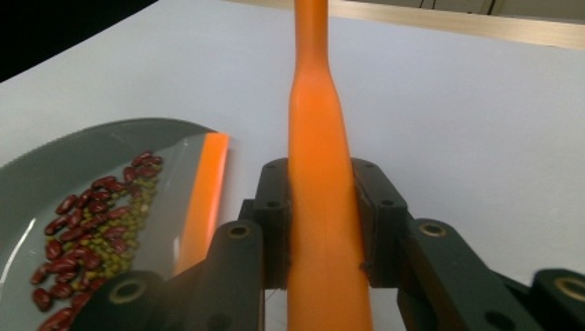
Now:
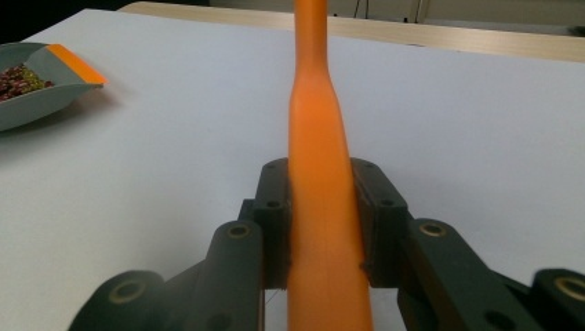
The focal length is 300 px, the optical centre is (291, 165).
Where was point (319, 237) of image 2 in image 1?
moved
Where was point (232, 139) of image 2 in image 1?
[372, 149]
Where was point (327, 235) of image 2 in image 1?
moved
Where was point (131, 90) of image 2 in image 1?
[240, 83]
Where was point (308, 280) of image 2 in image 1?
moved
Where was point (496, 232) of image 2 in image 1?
out of view
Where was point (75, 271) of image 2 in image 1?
hidden
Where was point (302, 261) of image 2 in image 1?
moved
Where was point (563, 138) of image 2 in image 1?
out of view
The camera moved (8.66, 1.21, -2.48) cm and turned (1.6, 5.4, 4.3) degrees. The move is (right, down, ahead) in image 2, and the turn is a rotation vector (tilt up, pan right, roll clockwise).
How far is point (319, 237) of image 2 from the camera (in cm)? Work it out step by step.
Same point in image 1: it moved, so can't triangulate
Estimated depth ~ 8.5 cm
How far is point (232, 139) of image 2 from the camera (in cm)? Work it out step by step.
Same point in image 1: (372, 149)
Lens distortion: small
Corrected for the turn = (372, 149) rotated by (-1.6, -5.4, -4.3) degrees = (341, 153)
Disparity in x = 341 - 232 = 109 px
Pixels from centre = 341 - 291 = 50 px
Depth = (focal length * move right - pixels from centre * move ahead) / disparity = (300 * 8.66 - 50 * (-2.48)) / 109 = (2598 - (-124)) / 109 = 2722 / 109 = 25.0 cm
